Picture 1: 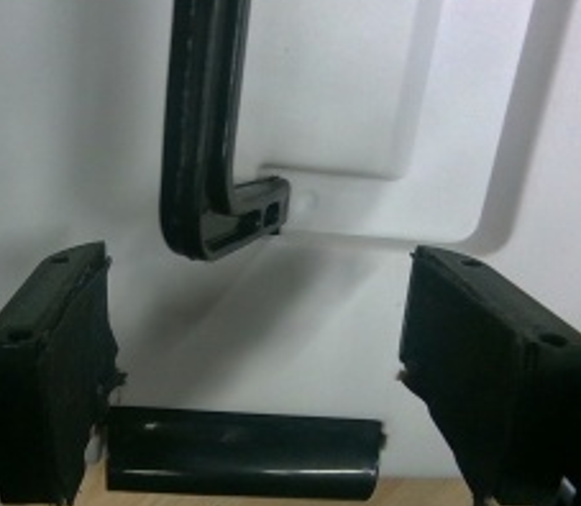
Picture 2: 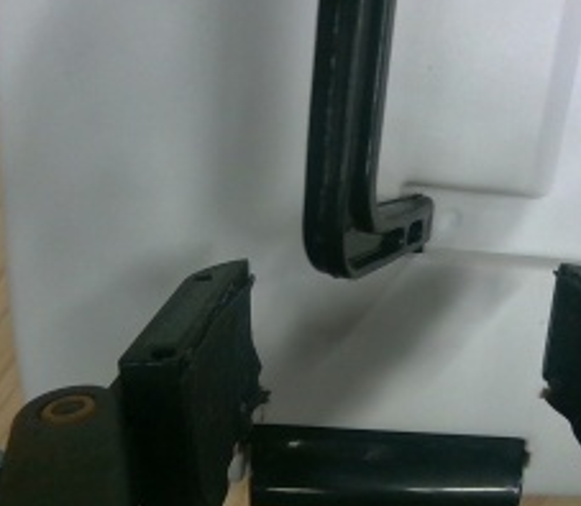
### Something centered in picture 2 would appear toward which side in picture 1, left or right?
Left.

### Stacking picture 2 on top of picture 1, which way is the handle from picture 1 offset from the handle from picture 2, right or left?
Left.

